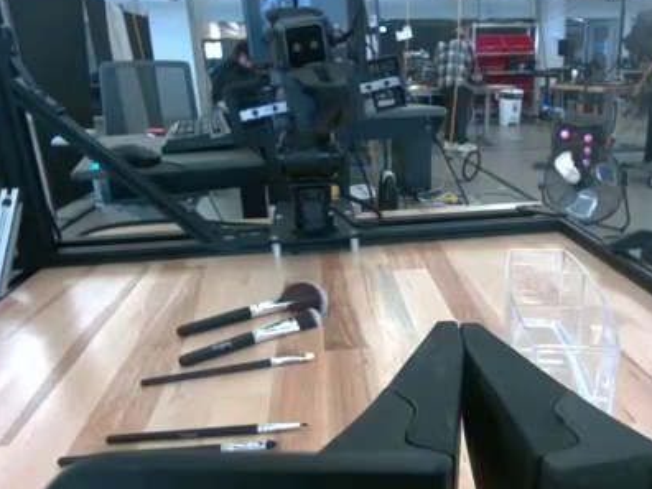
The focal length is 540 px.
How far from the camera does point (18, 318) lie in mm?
604

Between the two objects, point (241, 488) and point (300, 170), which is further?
point (300, 170)

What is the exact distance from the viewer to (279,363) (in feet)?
1.543

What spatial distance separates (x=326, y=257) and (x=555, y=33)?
4.167m

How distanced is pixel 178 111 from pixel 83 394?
9.404 ft

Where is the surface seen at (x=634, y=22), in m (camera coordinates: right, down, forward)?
(2.421, -1.755, 3.860)

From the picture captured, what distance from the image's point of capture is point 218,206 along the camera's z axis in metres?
1.141

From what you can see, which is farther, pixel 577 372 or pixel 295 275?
pixel 295 275

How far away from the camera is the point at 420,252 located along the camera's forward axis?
28.09 inches

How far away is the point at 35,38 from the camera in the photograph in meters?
3.664

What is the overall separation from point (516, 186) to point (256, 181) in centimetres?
298.6

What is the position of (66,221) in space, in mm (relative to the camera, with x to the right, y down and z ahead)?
(-386, -35, 870)

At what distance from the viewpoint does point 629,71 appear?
3935 millimetres

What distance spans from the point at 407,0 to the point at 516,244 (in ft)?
12.353

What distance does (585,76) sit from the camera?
405.0 centimetres

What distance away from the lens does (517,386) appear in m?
0.072

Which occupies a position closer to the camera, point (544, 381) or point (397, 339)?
point (544, 381)

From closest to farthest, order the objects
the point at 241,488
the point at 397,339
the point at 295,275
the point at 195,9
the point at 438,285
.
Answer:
1. the point at 241,488
2. the point at 397,339
3. the point at 438,285
4. the point at 295,275
5. the point at 195,9

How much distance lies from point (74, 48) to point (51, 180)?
11.509ft

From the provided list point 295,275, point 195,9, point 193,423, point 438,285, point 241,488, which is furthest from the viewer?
point 195,9

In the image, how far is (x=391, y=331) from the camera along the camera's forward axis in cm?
50.8

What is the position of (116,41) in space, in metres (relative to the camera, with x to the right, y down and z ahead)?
(-1.551, -1.524, 4.269)

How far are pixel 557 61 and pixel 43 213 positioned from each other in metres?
4.273
